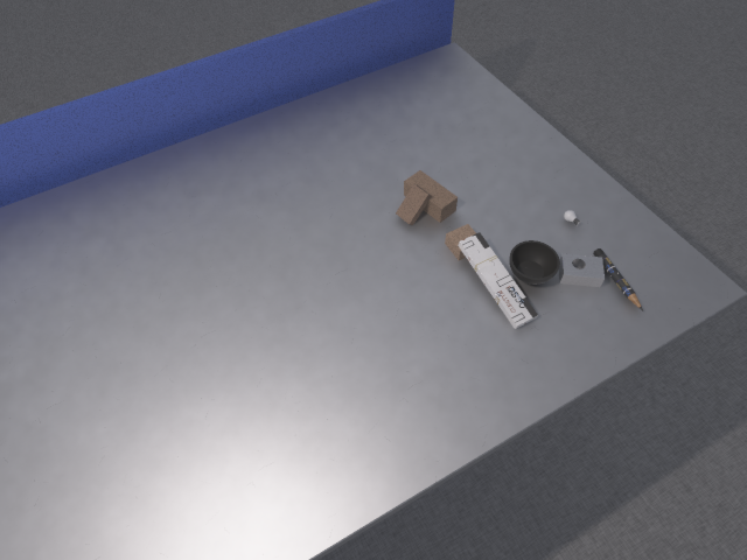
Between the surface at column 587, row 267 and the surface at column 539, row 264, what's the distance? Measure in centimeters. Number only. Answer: 8.6
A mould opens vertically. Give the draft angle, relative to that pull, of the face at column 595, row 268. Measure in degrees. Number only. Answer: 90
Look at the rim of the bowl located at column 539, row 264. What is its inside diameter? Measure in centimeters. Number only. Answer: 8.3
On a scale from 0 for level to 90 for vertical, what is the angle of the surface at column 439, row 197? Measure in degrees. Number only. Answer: 1
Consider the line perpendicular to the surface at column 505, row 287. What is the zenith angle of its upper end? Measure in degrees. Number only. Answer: 10
